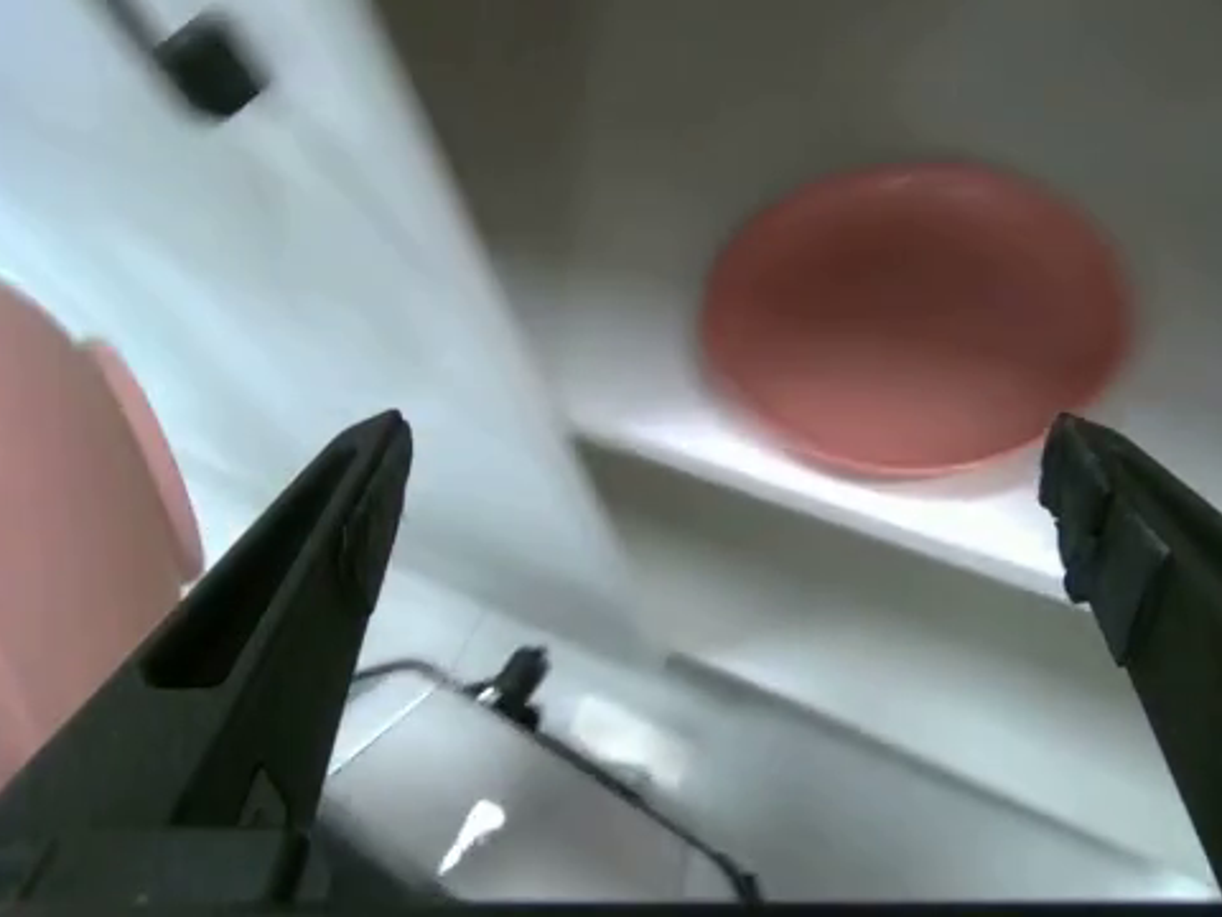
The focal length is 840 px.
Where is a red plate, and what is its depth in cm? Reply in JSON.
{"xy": [920, 312], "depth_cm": 35.3}
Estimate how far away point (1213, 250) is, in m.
0.341
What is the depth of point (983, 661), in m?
0.531
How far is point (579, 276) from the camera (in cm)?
39.4
